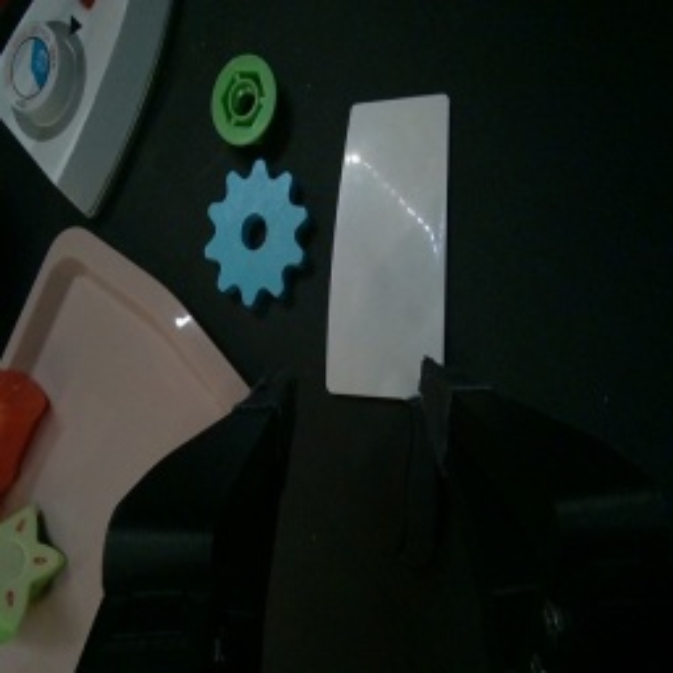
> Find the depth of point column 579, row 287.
~5.9 in
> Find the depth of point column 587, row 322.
~5.9 in
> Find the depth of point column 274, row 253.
~7.1 in
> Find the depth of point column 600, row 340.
~5.8 in
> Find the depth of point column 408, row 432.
~6.4 in
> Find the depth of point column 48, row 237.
~9.0 in
